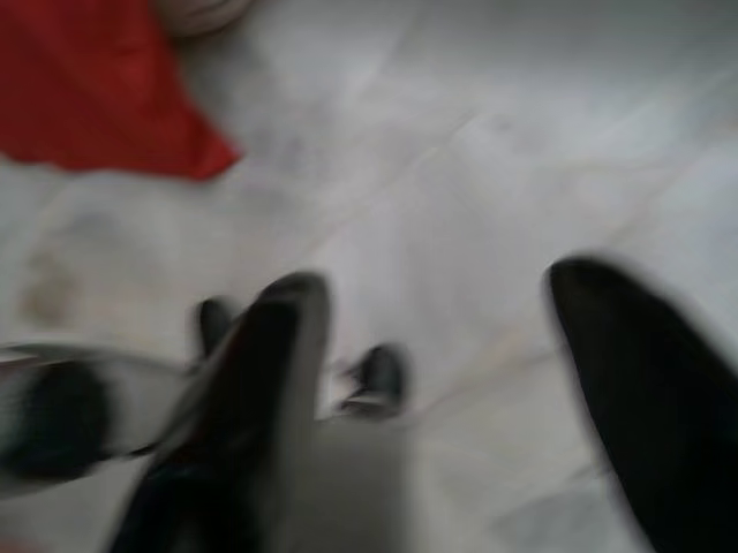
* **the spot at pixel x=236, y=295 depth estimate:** 67.4 cm
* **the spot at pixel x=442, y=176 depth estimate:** 61.8 cm
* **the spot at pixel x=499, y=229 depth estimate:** 61.0 cm
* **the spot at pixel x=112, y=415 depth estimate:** 29.2 cm
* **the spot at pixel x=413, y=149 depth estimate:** 62.3 cm
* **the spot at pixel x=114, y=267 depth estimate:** 77.8 cm
